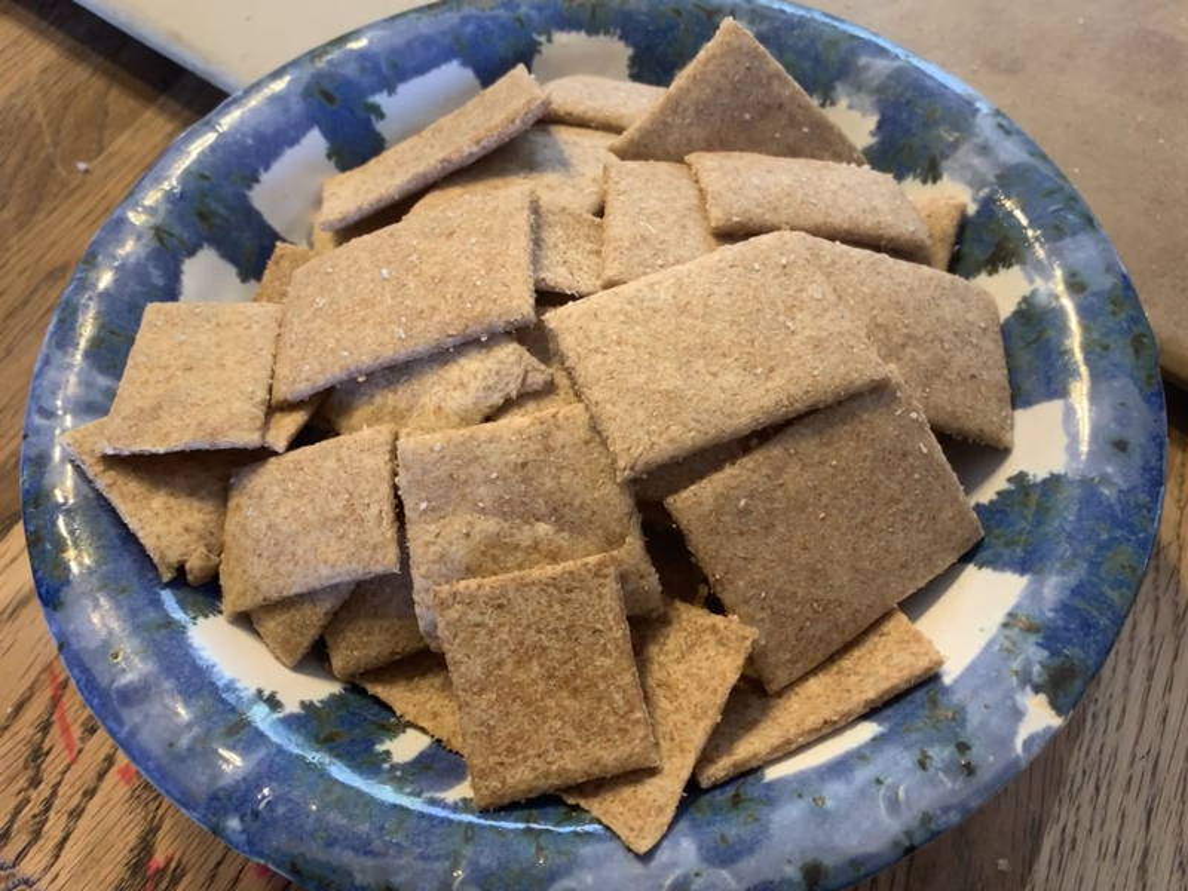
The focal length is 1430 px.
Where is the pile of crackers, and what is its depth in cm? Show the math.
Location: (582, 435)
Edge pixels: (107, 495), (1006, 376)
Size in pixels = √((1006 − 107)² + (495 − 376)²) = 907 px
Real size ≈ 15.0 cm
Depth = focal length × real size ÷ size in pixels = 1430 × 15.0 ÷ 907 = 23.6 cm
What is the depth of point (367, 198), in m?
0.274
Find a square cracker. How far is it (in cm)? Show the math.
Location: (712, 351)
Edge pixels: (575, 380), (857, 321)
Size in pixels = √((857 − 575)² + (380 − 321)²) = 288 px
Real size ≈ 4.7 cm
Depth = focal length × real size ÷ size in pixels = 1430 × 4.7 ÷ 288 = 23.3 cm
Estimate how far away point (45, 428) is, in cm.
24.8
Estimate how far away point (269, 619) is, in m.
0.238
